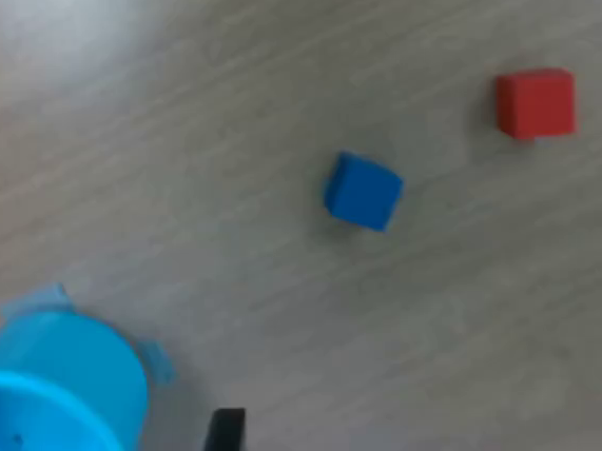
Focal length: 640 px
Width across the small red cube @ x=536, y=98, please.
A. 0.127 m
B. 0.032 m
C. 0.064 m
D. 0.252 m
B
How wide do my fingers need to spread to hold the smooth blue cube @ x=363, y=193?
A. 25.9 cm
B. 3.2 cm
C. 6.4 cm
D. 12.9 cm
B
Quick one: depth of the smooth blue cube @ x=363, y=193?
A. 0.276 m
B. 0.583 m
A
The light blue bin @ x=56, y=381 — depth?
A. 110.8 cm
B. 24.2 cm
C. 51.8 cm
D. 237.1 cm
B
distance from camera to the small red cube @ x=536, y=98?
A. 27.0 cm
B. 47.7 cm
A
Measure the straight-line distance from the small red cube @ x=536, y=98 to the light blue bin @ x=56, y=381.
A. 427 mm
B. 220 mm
B
